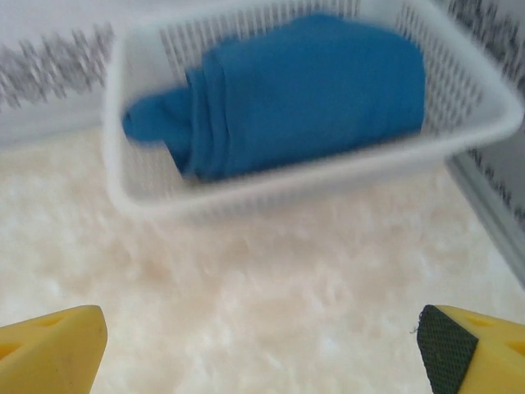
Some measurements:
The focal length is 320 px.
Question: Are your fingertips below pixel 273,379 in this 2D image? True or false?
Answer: False.

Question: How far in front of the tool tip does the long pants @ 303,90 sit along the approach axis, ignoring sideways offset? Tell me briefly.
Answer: The long pants @ 303,90: 24.6 cm.

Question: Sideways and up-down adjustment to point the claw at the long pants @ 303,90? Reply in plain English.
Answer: Needs 3.9 cm right and 3.4 cm up to point at the long pants @ 303,90.

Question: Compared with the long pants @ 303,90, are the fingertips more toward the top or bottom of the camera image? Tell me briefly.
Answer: The fingertips are closer to the bottom edge than the long pants @ 303,90.

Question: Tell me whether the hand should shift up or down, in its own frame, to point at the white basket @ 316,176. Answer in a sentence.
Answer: For pointing at the white basket @ 316,176, the required vertical shift in the gripper's frame is down.

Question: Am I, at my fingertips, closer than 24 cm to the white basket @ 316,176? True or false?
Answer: True

